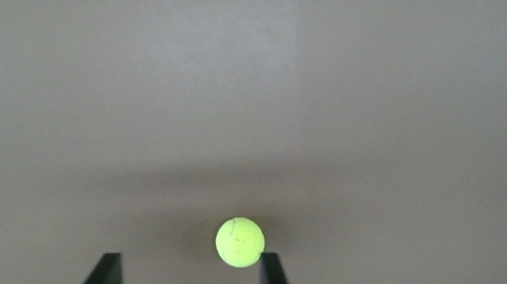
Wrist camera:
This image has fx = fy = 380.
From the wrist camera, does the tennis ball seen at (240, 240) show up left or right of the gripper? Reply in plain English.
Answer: I'd say right.
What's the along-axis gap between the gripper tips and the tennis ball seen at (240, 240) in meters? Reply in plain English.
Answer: About 0.314 m.
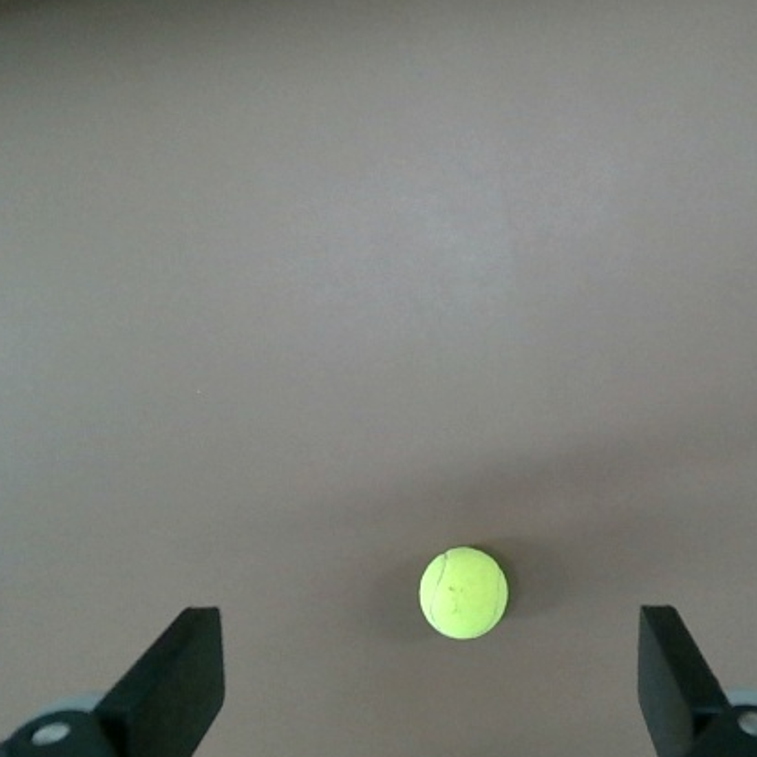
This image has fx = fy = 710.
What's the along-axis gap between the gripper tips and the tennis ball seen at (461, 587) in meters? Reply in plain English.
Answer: About 0.331 m.
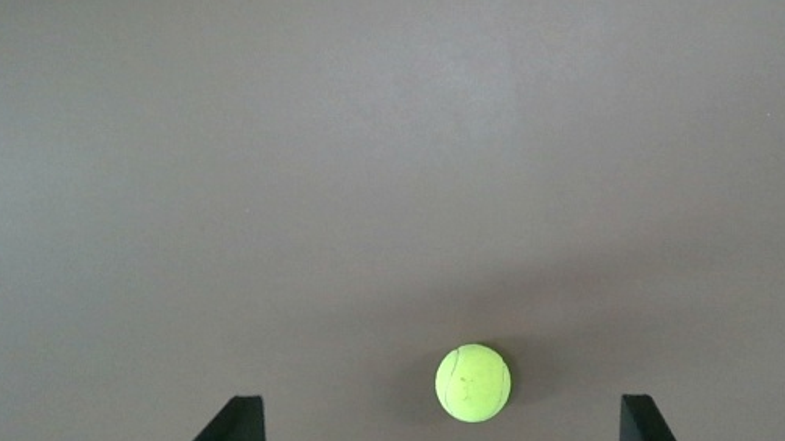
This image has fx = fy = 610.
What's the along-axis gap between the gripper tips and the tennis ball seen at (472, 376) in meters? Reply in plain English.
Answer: About 0.333 m.
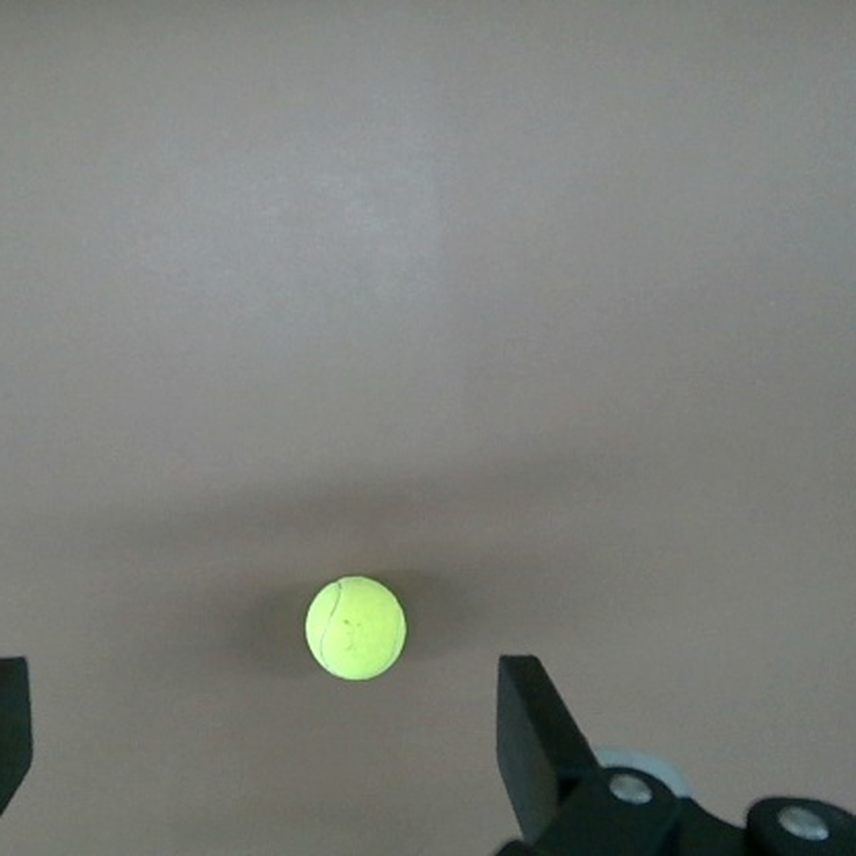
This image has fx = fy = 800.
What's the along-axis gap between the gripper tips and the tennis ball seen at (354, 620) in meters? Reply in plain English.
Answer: About 0.328 m.
